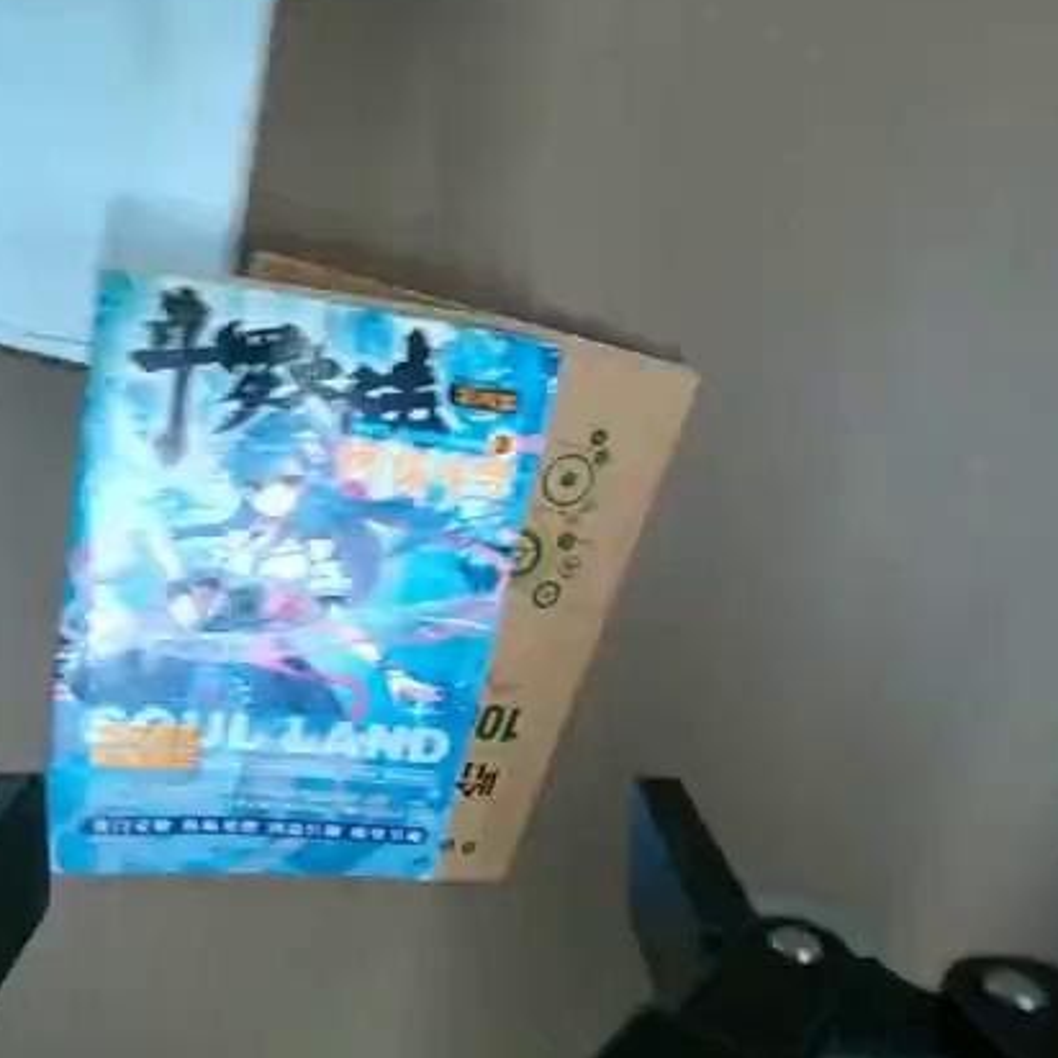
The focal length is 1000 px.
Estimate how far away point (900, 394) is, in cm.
42.0
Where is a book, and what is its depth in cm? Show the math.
Pixel: (304, 584)
Opposite edges: (68, 566), (497, 616)
Apparent size = √((497 - 68)² + (616 - 566)²) = 432 px
True size ≈ 14.2 cm
Distance from the camera = focal length × true size / apparent size = 1000 × 14.2 / 432 = 32.9 cm
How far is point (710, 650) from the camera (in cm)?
43.9
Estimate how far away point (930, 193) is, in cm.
39.0
